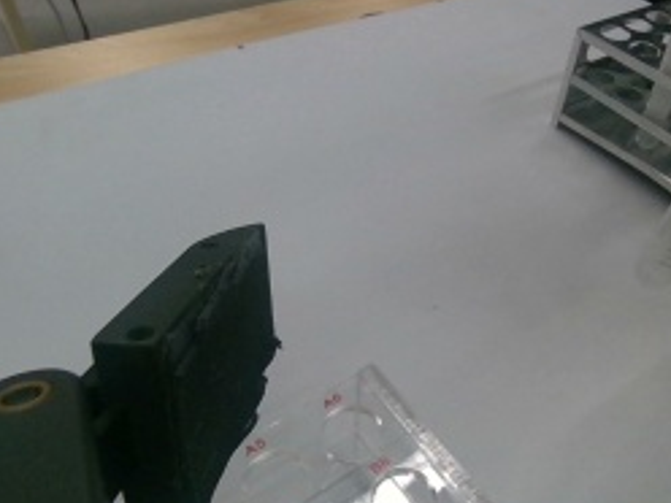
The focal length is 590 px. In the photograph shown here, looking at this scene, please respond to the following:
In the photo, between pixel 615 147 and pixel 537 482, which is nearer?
pixel 537 482

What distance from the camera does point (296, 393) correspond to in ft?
0.843

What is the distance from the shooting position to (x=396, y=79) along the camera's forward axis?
0.438 metres

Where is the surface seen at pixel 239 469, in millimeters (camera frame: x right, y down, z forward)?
(-25, 58, 162)

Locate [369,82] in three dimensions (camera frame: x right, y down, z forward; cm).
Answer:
(2.6, -12.5, 43.5)

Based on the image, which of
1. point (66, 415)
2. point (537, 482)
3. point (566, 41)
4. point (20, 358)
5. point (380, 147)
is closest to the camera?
point (66, 415)

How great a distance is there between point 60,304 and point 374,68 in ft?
0.898

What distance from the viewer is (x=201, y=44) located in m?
0.506

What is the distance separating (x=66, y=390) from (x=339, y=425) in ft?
0.360

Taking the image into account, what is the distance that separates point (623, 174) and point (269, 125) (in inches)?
9.18

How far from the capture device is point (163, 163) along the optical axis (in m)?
0.367

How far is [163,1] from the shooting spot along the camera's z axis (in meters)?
2.029

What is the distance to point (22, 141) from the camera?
1.248 feet

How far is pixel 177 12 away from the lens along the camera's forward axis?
1979 millimetres

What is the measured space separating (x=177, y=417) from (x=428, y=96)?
15.14 inches

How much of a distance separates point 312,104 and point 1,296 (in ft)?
0.716

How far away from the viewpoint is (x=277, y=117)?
402 mm

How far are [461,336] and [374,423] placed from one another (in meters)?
0.117

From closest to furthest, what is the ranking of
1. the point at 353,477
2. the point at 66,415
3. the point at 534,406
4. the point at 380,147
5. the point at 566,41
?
the point at 66,415, the point at 353,477, the point at 534,406, the point at 380,147, the point at 566,41

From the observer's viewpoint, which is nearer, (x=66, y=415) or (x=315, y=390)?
(x=66, y=415)

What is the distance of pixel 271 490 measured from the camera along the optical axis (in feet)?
0.518

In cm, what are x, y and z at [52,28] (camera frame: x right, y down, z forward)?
(-67.6, -54.3, 153.5)

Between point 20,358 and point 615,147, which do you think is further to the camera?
point 615,147
